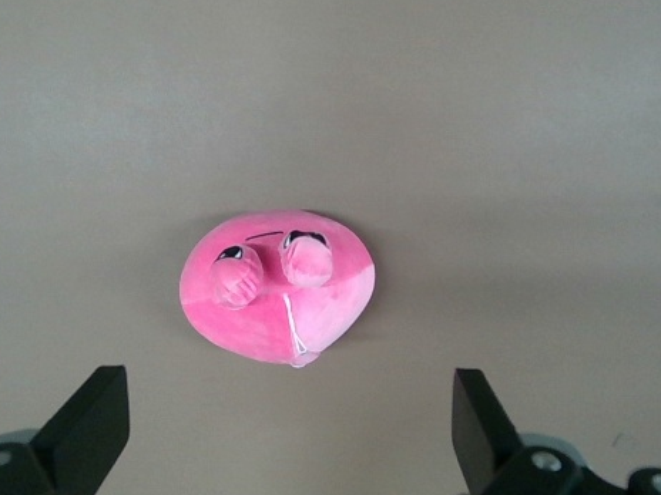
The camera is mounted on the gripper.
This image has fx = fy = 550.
Does the toy lie closer than 10cm to the tips of the claw? True or false? False
